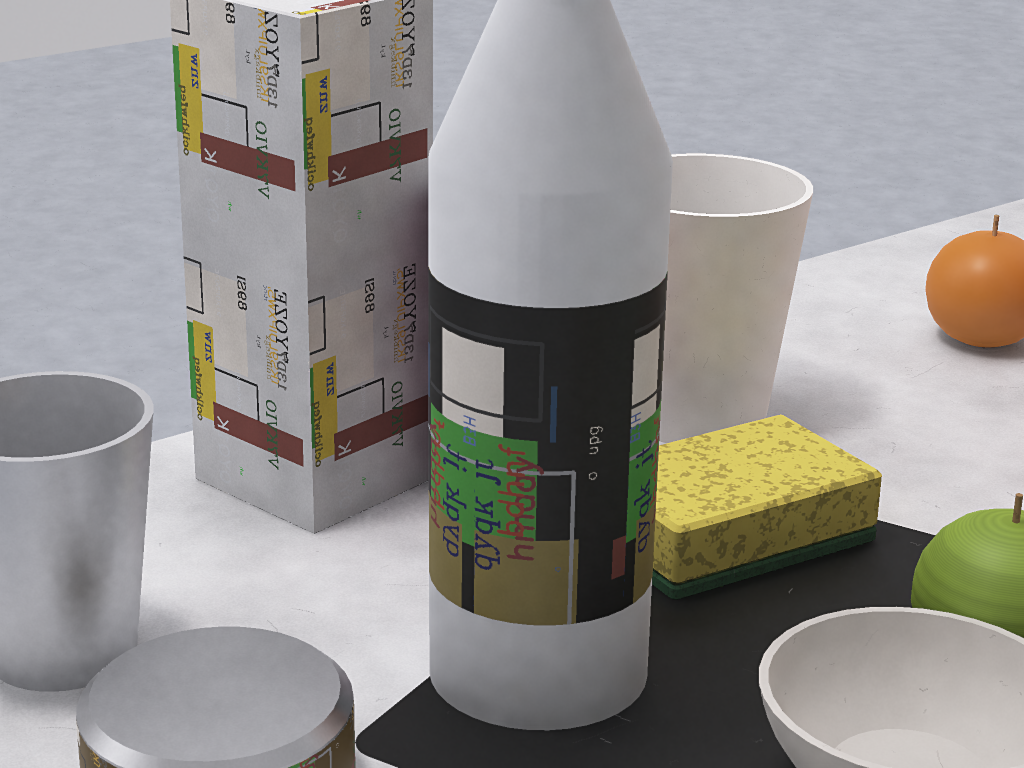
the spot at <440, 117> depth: 474.5cm
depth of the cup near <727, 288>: 82.0cm
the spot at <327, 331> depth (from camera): 75.2cm
